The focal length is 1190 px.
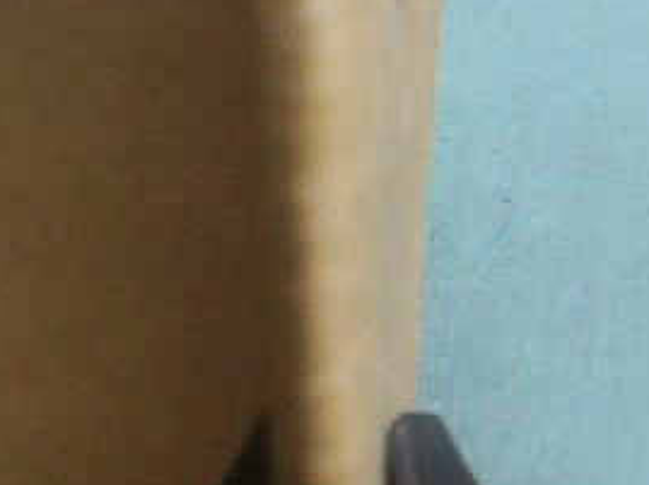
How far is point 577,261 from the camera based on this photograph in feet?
1.336

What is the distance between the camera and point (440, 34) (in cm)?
43.0

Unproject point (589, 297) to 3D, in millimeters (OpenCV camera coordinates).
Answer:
(90, 19, 404)

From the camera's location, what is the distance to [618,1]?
0.439 metres

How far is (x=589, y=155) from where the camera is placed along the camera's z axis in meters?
0.419

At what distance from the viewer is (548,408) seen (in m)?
0.392

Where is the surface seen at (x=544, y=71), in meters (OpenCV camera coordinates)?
(0.079, -0.062, 0.428)

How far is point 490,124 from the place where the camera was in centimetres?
42.0

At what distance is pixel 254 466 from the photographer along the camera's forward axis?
10.5 centimetres

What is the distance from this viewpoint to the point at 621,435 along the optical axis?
0.391 metres

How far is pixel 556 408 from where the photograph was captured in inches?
15.42

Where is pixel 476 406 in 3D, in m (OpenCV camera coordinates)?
(0.049, 0.053, 0.389)
